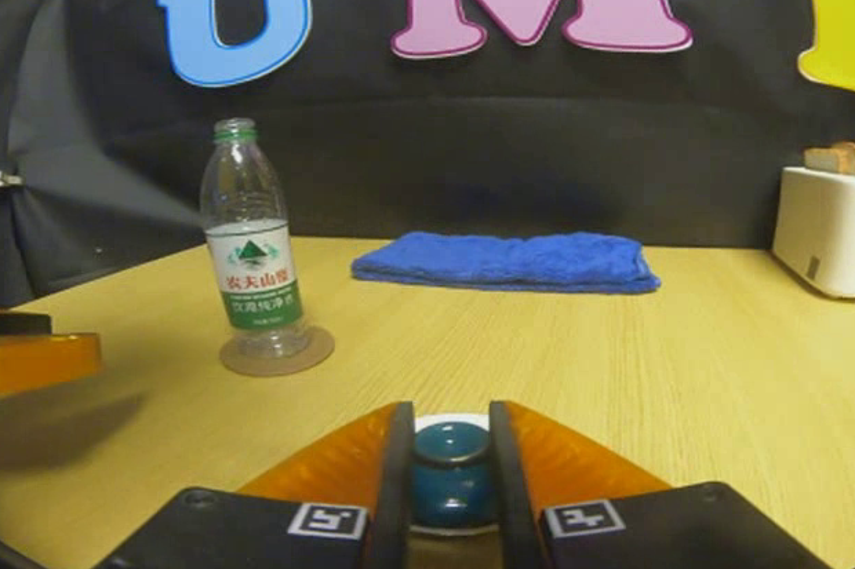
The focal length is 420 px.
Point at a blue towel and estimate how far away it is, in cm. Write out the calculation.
Location: (559, 263)
Endpoints: (359, 257), (646, 264)
Size in pixels = sqrt((646 - 359)^2 + (264 - 257)^2) = 287 px
Physical size ≈ 34.3 cm
Depth = focal length * physical size / size in pixels = 420 * 34.3 / 287 = 50.2 cm
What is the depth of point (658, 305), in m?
0.375
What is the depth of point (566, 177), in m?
0.532
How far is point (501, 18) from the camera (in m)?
0.424
